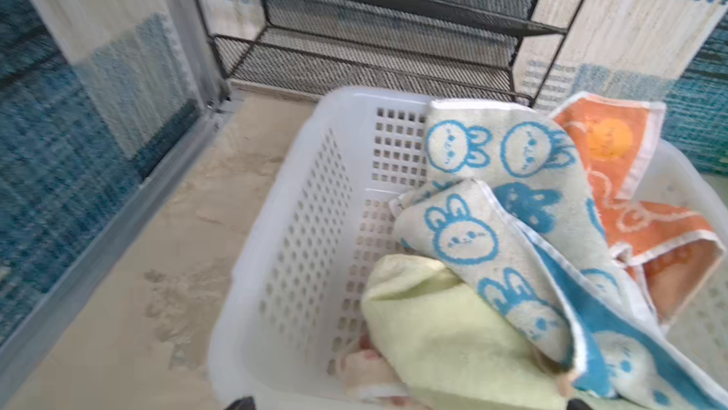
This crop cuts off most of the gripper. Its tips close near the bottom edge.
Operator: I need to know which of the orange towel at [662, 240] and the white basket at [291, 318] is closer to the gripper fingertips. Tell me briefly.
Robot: The white basket sits closer.
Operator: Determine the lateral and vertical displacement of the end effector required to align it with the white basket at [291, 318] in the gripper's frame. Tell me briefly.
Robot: Move the gripper 7.8 cm left and 8.0 cm down.
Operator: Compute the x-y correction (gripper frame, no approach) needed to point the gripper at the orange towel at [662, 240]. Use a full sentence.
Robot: It's 20.1 cm right and 5.6 cm down in the gripper's frame.
